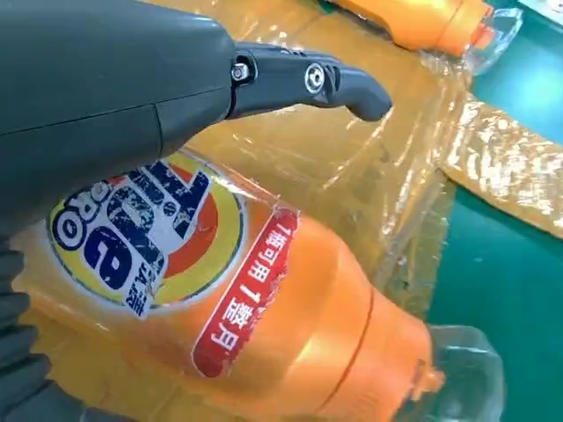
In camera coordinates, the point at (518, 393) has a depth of 15.8 cm.
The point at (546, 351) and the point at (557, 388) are 1.5 cm apart.
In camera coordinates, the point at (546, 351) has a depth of 17.0 cm.
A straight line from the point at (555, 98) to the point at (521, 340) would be 18.2 cm long.
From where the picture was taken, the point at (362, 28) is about 25.4 cm away.
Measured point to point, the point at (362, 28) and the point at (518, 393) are 22.7 cm apart.
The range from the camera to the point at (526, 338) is 17.1 cm.
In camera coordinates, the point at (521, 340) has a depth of 17.0 cm.
